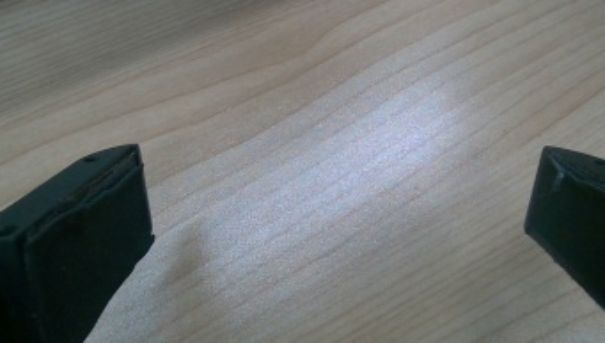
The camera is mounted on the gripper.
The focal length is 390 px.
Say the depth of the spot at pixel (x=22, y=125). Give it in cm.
Roughly 13.0cm.
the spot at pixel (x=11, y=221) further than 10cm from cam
No.
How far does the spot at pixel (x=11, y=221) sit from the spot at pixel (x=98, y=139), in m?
Roughly 0.072m.
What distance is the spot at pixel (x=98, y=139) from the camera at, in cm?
Roughly 12.8cm.
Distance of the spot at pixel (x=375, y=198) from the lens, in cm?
Roughly 12.1cm.
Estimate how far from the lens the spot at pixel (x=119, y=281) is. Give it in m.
Roughly 0.082m.
